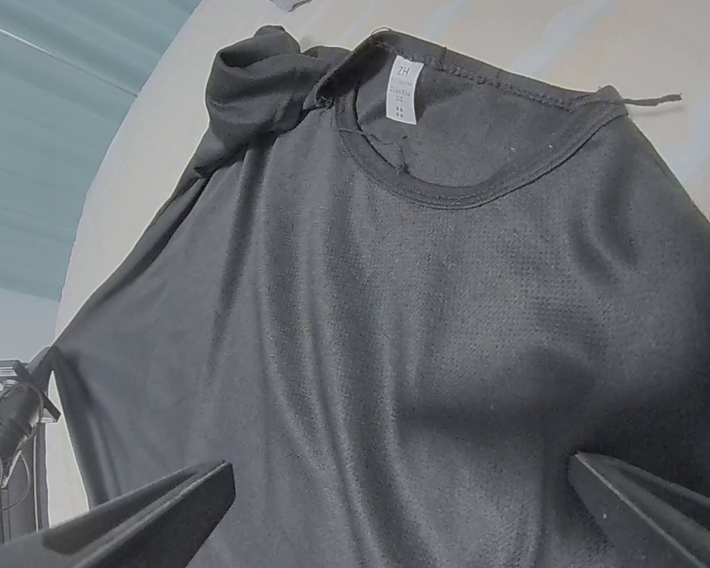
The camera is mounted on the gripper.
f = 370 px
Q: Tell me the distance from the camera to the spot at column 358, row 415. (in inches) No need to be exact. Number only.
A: 6
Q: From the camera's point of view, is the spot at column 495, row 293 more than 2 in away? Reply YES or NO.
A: YES
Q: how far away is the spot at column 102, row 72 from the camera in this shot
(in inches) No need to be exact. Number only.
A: 49
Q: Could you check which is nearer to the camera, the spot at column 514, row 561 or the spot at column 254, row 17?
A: spot at column 514, row 561
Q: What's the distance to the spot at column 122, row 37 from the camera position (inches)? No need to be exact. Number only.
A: 46
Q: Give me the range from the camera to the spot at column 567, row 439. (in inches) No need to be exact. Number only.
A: 4
